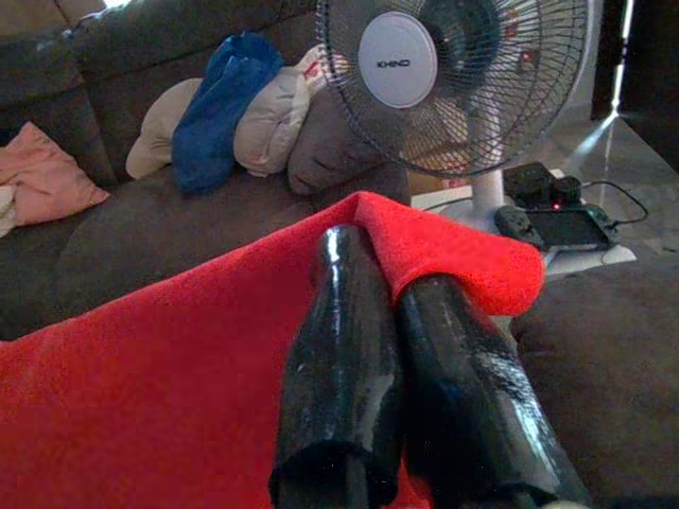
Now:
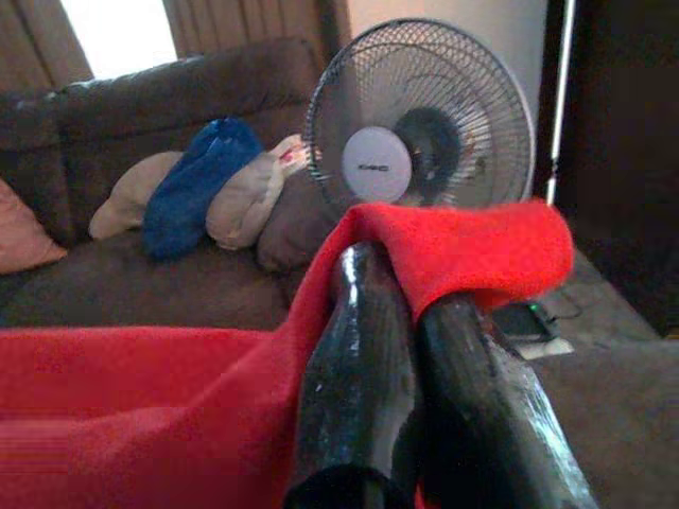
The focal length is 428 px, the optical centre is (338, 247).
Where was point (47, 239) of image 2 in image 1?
[89, 182]
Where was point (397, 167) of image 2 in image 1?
[420, 60]
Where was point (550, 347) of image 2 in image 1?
[609, 255]
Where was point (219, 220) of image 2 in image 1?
[246, 146]
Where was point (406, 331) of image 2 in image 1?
on the gripper
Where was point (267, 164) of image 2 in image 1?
[290, 81]
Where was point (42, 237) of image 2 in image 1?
[85, 181]
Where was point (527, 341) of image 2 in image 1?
[581, 251]
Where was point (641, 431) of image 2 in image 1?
out of view
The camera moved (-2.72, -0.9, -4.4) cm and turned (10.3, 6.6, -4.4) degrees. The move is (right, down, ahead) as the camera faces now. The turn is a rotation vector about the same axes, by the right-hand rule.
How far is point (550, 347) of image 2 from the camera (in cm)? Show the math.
Match in image 1: (609, 255)
Lens distortion: small
With the camera's turn undone = (609, 255) rotated by (-10.3, -6.6, 4.4) degrees = (545, 348)
Shift in x = 545 - 550 = -5 px, too small to triangulate
Depth ≈ 76.9 cm
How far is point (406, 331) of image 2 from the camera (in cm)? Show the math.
Match in image 1: it moves with the camera, so can't triangulate
Depth ≈ 6.3 cm
